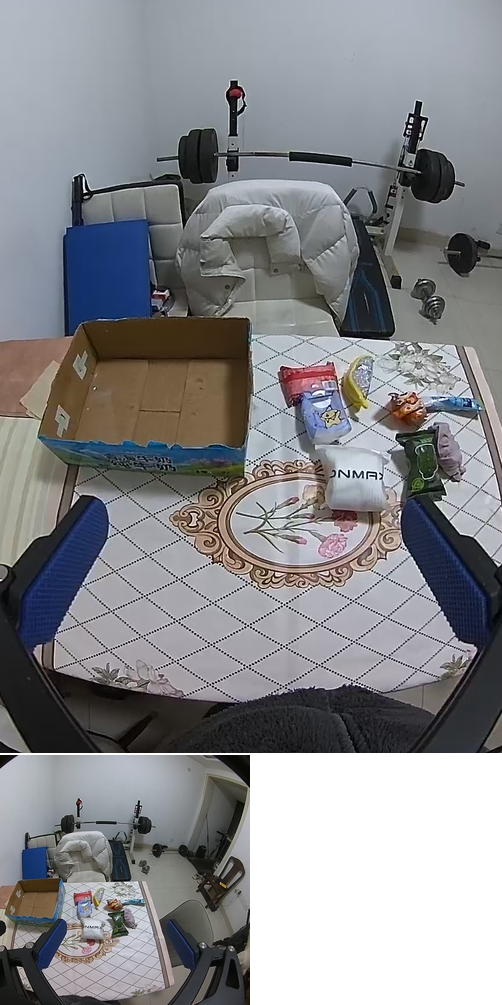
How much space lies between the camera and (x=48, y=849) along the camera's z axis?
3.509ft

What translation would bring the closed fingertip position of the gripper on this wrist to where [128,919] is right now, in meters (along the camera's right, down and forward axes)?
(0.026, 0.154, 0.441)

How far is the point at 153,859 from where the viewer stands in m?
2.381

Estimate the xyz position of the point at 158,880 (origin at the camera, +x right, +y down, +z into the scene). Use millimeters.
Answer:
(572, -5, 1952)

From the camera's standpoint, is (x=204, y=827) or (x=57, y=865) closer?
(x=57, y=865)

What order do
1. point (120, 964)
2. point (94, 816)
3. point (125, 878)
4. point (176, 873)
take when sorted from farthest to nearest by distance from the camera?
point (176, 873)
point (94, 816)
point (125, 878)
point (120, 964)

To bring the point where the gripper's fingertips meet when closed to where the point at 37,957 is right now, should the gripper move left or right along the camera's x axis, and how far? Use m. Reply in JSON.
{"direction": "left", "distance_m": 0.053}

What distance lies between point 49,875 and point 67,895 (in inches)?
26.25

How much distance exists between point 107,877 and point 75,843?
1.651ft

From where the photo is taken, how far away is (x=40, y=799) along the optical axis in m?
1.015

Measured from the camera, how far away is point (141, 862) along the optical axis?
208.0cm

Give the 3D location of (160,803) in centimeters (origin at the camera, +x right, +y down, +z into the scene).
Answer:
(73.6, -152.2, 193.9)

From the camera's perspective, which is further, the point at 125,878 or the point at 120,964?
the point at 125,878

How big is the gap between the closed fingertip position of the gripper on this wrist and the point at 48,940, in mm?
77

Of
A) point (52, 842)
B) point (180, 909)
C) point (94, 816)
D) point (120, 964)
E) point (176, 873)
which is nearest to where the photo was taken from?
point (120, 964)

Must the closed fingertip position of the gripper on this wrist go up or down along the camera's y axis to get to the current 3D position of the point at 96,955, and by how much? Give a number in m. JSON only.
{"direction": "down", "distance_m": 0.300}

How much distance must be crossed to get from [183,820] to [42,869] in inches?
111.43

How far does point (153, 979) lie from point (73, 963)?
0.372 m

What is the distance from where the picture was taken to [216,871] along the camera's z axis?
1.821 metres

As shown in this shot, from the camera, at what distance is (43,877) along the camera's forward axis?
39.29 inches

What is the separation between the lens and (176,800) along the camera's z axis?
1888 millimetres

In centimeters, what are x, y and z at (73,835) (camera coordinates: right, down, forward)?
(-48.8, -43.5, 100.1)

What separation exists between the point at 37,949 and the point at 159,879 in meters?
2.014

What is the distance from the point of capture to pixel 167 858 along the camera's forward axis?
8.256 ft

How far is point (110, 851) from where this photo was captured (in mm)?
1183

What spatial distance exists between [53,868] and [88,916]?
0.942m
